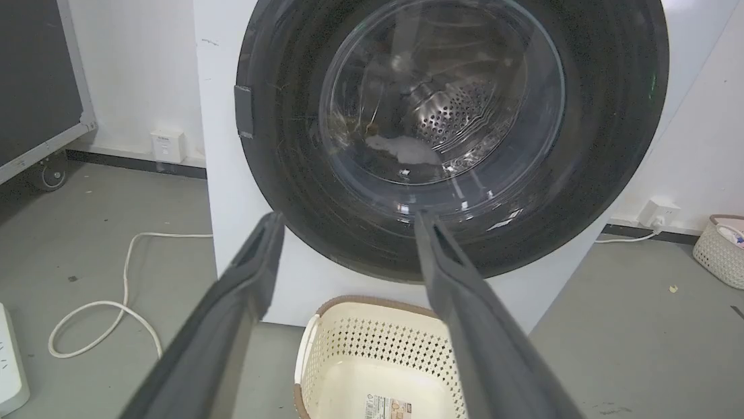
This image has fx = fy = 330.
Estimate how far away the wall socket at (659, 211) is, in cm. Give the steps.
True size ≈ 10.6 cm
Endpoints: (650, 228), (666, 200)
Size in pixels = sqrt((666 - 650)^2 + (228 - 200)^2) = 32 px
Depth = focal length * true size / size in pixels = 330 * 10.6 / 32 = 109.3 cm
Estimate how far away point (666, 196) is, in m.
1.07
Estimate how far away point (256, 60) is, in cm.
36.3
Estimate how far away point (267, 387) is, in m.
0.58
